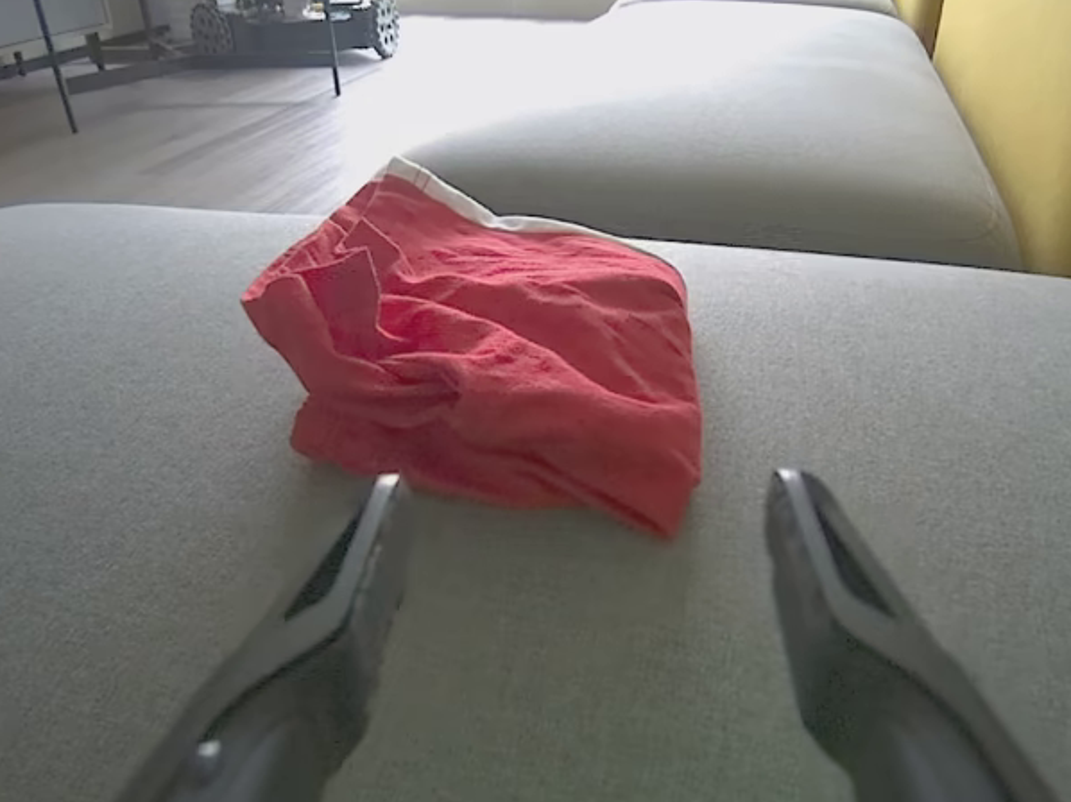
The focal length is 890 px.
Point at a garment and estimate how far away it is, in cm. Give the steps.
Location: (479, 332)
Opposite edges: (257, 277), (699, 418)
Apparent size = √((699 - 257)² + (418 - 277)²) = 464 px
Actual size ≈ 15.2 cm
Distance from the camera = focal length · actual size / apparent size = 890 · 15.2 / 464 = 29.2 cm
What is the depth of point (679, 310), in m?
0.35
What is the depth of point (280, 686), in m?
0.08
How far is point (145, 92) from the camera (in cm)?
269.1
